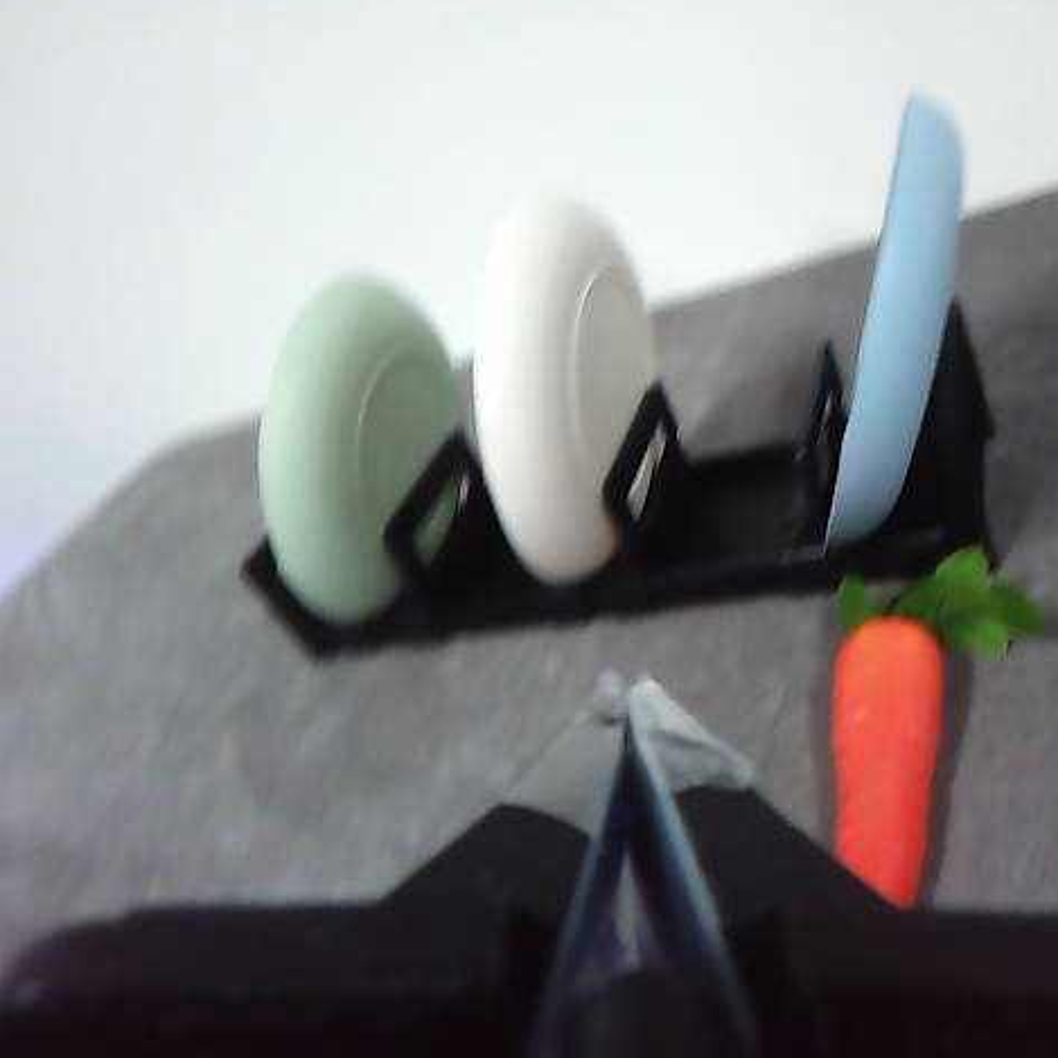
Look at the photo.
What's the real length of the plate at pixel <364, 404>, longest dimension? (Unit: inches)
6.6
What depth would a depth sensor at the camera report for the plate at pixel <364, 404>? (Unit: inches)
20.4
